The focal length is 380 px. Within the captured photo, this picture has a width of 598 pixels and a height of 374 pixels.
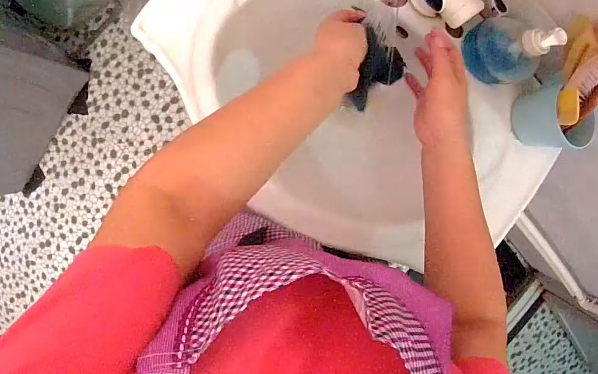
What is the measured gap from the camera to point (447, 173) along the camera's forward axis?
0.366 metres

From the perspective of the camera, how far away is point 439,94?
376mm

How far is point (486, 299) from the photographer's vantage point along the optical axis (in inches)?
12.78

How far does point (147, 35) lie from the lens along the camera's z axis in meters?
0.465

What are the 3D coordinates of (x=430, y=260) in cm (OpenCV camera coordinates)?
(14.3, 7.5, 38.1)

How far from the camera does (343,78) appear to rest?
14.13 inches

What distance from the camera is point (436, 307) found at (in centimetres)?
29.8

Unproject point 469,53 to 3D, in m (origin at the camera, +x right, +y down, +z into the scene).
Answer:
(0.237, -0.187, 0.458)

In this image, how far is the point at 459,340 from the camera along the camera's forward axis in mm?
291

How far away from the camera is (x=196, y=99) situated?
483 mm

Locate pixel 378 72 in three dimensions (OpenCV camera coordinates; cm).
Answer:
(11.6, -16.6, 51.7)

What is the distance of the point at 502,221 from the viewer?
1.684ft
